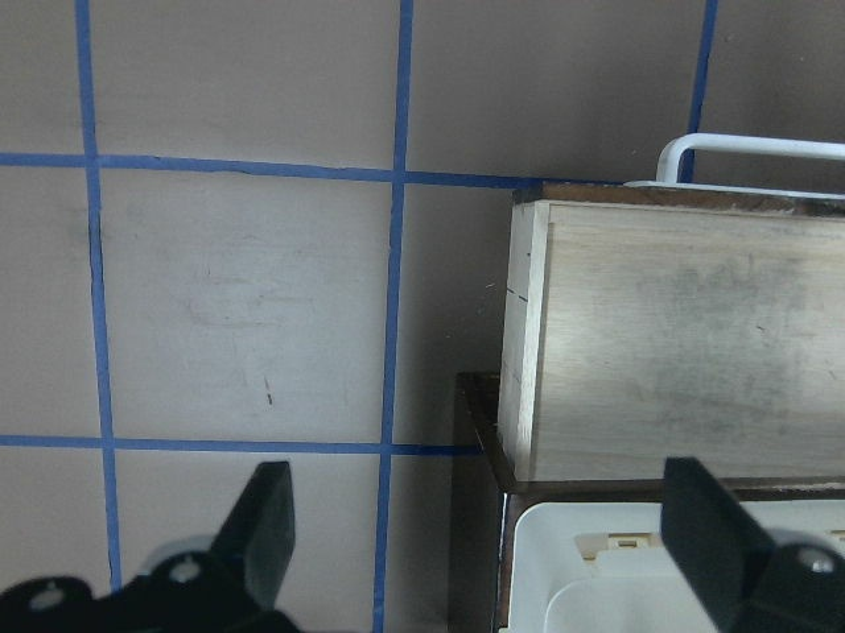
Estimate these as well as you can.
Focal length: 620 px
sideways and up-down end effector shift to the white handle: 134 mm to the right; 95 mm up
the white handle forward separation from the gripper tips along the gripper's pointing direction: 225 mm
